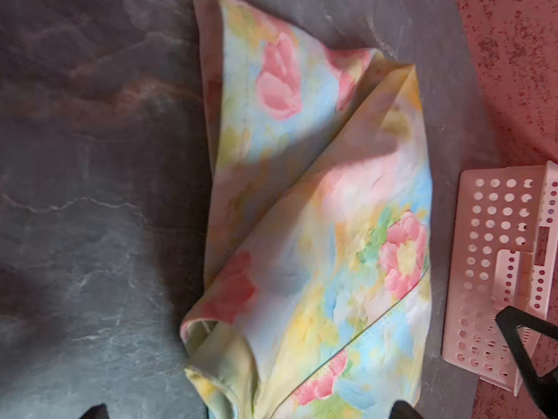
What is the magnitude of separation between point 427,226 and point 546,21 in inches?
13.13

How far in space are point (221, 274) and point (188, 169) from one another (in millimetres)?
44

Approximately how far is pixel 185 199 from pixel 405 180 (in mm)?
121

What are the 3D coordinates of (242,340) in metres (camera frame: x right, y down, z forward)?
(-0.013, 0.044, 0.112)

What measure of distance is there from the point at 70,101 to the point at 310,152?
10.7 centimetres

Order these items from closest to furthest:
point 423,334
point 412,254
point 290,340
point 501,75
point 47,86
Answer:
point 47,86, point 290,340, point 412,254, point 423,334, point 501,75

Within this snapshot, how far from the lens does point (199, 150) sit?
0.141 m

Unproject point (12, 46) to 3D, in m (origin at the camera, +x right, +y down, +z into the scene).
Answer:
(-0.076, -0.043, 0.089)

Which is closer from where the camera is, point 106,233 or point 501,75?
point 106,233

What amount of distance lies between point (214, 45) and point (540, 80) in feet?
1.679

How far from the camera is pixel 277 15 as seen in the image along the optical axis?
0.173 metres

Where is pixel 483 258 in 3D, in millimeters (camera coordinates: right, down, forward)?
(243, 57, 415)

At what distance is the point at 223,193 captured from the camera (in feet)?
0.440

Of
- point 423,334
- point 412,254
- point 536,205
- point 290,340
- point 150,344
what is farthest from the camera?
point 536,205

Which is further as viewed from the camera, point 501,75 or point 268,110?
point 501,75

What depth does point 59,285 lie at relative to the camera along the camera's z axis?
10.0cm

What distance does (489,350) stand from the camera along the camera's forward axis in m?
0.411

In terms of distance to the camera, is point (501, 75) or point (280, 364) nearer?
point (280, 364)

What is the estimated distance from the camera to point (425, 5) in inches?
12.23

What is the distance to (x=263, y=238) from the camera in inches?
5.17

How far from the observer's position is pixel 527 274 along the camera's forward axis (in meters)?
0.380

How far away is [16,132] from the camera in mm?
90

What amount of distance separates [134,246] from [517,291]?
42.6 centimetres
